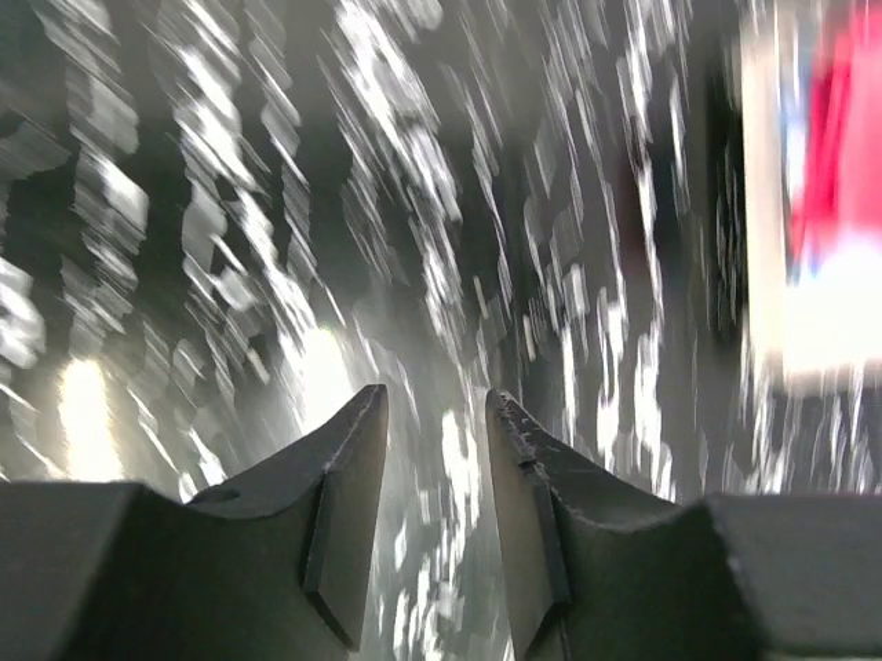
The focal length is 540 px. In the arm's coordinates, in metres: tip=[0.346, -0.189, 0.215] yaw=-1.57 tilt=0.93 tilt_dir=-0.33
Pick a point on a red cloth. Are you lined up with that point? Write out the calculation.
Red cloth: pixel (841, 203)
Going straight down, the gripper lands at: (312, 364)
Gap right in the image ≈ 0.385 m
Gap up in the image ≈ 0.124 m
Image right, in the arm's axes = (cos(yaw), sin(yaw)) = (cos(-1.57), sin(-1.57)) = (0.001, -1.000)
Image up, in the arm's axes = (-sin(yaw), cos(yaw)) = (1.000, 0.001)
Move = gap right × image right + gap up × image up = 0.385 × (0.001, -1.000) + 0.124 × (1.000, 0.001) = (0.124, -0.385) m
Target = tip + move = (0.346, -0.189) + (0.124, -0.385) = (0.470, -0.574) m
Distance to move = √(0.124² + (-0.385)²) = 0.404 m
Lined up (within 0.02 m)? 0.404 ≥ 0.02, so no
